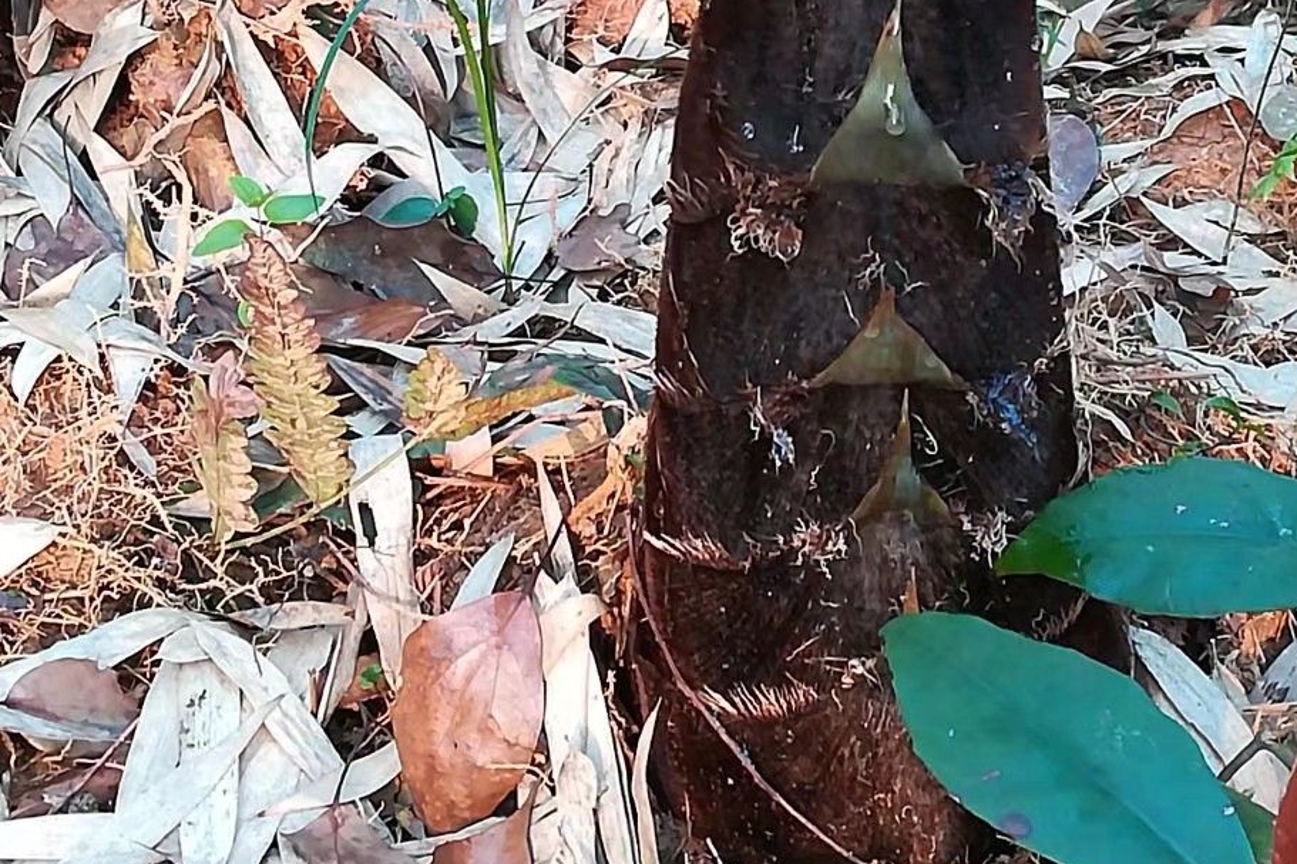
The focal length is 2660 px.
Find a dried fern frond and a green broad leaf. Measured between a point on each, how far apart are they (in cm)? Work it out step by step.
Dried fern frond: at (293, 379), depth: about 76.3 cm
Green broad leaf: at (1205, 543), depth: about 66.3 cm
Gap across the image: about 24.7 cm
Depth gap = 76.3 - 66.3 = 10.0 cm
Total distance = sqrt(gap across the image^2 + depth gap^2) = sqrt(24.7^2 + 10.0^2) = 26.6 cm
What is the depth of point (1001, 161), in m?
0.621
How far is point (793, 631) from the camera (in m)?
0.674
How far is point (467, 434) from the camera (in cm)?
83.6
